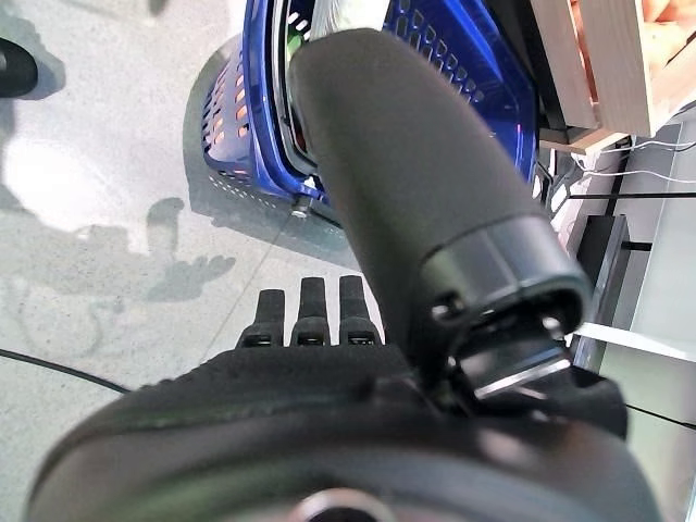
**Question:** Tell me the distance between the camera and the basket at column 261, row 98. Round it. Don't use digits.
**Answer:** Twenty-four centimetres.

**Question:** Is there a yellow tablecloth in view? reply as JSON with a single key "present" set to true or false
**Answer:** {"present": false}

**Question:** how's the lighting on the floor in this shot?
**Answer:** It's bright, with a washed-out glare patch on the left and clear shadows on the floor.

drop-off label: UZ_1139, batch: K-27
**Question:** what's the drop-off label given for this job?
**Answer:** The drop-off label is UZ_1139.

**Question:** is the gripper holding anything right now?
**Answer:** No, the black fingers look open and nothing is visibly held in them.

